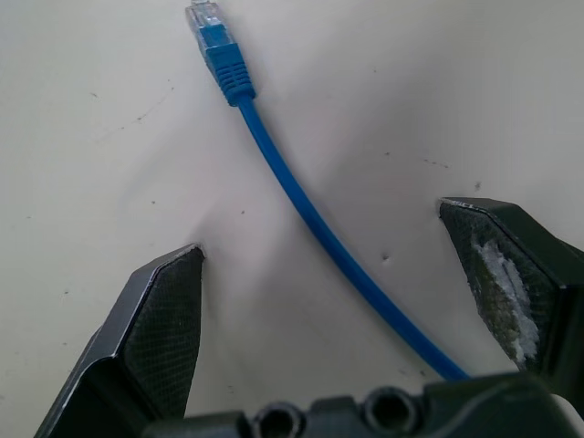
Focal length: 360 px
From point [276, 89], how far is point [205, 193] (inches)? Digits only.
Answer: 1.5
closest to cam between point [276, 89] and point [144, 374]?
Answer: point [144, 374]
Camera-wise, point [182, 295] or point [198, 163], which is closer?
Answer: point [182, 295]
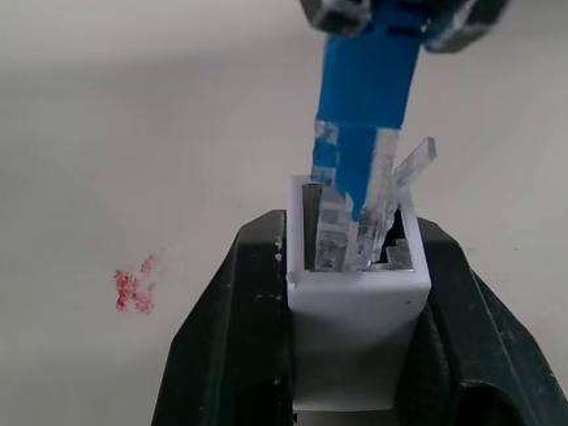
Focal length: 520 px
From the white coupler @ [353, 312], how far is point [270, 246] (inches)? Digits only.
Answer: 0.6
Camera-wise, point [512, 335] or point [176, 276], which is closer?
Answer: point [512, 335]
